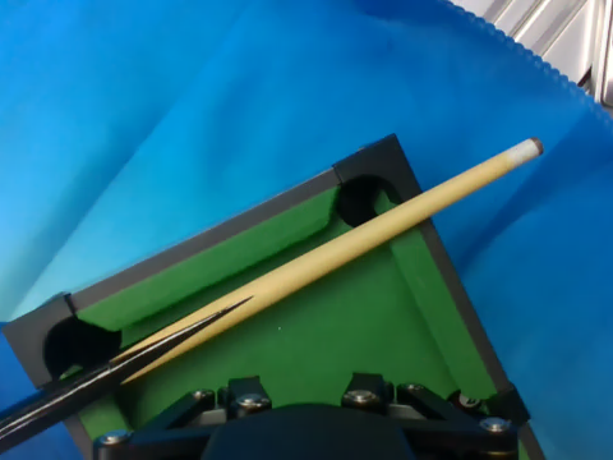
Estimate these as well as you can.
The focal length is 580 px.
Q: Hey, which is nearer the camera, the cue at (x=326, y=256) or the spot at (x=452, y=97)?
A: The cue at (x=326, y=256)
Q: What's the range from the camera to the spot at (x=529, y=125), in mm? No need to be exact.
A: Roughly 388 mm
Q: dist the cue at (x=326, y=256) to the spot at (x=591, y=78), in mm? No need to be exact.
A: Roughly 230 mm
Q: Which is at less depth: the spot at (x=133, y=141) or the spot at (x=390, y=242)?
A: The spot at (x=390, y=242)
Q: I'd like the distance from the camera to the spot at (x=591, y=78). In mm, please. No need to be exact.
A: Roughly 386 mm
